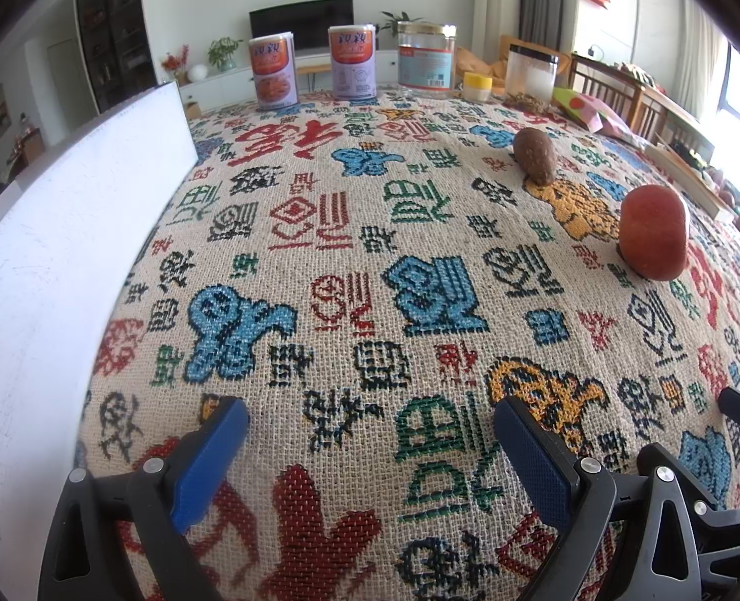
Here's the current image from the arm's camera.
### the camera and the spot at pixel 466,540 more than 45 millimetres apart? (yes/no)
yes

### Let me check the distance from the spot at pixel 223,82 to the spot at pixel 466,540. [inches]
They're about 117.9 inches apart.

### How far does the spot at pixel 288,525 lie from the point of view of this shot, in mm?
Somewhere near 83 millimetres.

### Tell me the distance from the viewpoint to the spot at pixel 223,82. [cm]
The depth is 193.2 centimetres.

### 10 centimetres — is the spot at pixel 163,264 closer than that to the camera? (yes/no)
no

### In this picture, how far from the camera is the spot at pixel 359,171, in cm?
Depth: 22.6 centimetres.

